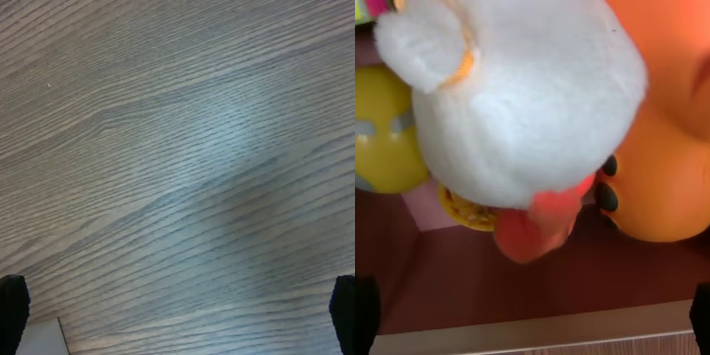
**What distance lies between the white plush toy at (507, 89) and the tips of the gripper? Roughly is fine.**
59 mm

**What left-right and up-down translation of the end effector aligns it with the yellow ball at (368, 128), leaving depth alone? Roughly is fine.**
Left 63 mm, up 36 mm

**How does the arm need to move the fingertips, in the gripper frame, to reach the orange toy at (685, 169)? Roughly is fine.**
Right 54 mm, up 24 mm, forward 35 mm

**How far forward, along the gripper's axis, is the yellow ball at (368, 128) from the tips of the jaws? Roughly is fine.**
45 mm

